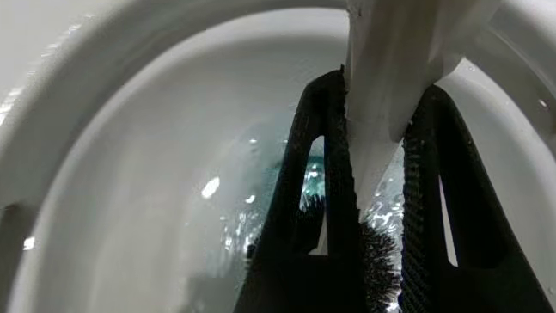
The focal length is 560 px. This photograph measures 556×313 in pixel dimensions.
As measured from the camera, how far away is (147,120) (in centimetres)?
30.8

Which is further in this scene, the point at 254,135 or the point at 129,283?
the point at 254,135

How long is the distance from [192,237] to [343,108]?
25.9 centimetres

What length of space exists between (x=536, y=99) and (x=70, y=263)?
0.844 feet

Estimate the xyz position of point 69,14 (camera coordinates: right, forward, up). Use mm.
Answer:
(-86, 232, 59)

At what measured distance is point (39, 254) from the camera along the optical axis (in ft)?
0.899

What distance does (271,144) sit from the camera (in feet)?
1.273

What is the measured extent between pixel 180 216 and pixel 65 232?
78 millimetres

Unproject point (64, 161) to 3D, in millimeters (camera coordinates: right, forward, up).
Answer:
(-102, 274, -2)

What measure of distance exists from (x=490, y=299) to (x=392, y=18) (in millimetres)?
46

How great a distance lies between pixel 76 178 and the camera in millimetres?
285

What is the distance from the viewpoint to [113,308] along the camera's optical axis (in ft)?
1.043

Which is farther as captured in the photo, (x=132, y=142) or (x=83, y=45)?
(x=132, y=142)

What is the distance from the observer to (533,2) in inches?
9.44

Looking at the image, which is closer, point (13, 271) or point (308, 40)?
point (13, 271)

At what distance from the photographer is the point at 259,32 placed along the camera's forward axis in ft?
0.983

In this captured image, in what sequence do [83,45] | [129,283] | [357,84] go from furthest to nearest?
[129,283] > [83,45] > [357,84]

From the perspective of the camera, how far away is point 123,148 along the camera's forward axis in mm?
304

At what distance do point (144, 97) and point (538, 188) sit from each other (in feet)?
0.727

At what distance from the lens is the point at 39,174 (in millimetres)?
261

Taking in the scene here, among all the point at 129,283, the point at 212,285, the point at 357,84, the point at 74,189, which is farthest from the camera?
the point at 212,285

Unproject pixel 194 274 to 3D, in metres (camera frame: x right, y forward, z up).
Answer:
(-0.051, 0.357, -0.073)

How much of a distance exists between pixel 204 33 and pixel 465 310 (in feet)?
0.780
